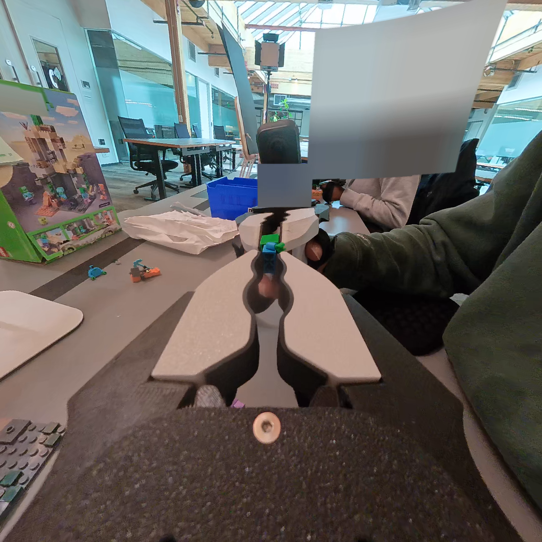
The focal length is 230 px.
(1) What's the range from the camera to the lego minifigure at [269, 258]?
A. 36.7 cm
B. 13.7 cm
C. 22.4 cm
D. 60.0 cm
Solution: B
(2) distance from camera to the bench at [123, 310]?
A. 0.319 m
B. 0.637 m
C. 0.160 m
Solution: A
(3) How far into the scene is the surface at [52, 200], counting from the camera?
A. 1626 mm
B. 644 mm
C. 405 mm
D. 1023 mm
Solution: C
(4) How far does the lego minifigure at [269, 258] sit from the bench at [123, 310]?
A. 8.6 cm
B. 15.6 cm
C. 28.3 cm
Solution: C
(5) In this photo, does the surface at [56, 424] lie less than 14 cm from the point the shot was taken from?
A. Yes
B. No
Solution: B
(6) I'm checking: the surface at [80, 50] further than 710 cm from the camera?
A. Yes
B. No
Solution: B
